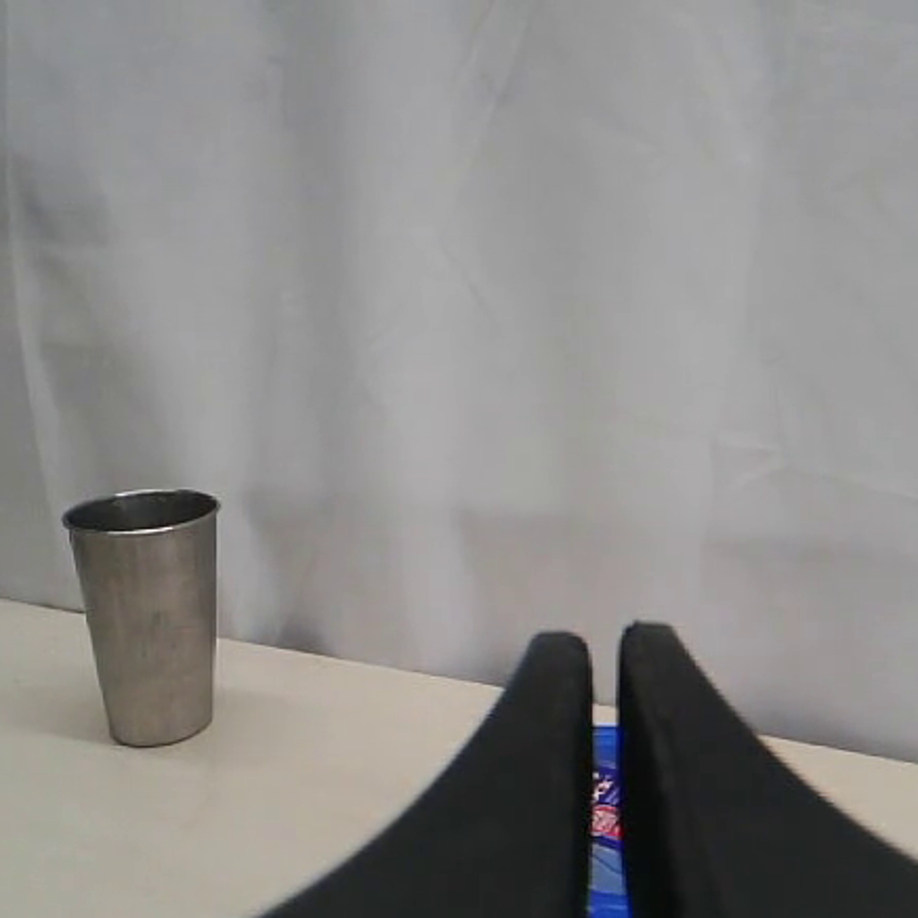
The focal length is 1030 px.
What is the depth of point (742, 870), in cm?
6.7
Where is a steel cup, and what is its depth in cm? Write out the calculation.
Position in the image: (148, 614)
Endpoints: (141, 492), (141, 746)
Apparent size = 746 - 492 = 254 px
Physical size ≈ 16.7 cm
Depth = focal length × physical size / apparent size = 1030 × 16.7 / 254 = 67.7 cm
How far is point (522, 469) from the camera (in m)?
0.730
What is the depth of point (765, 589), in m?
0.691
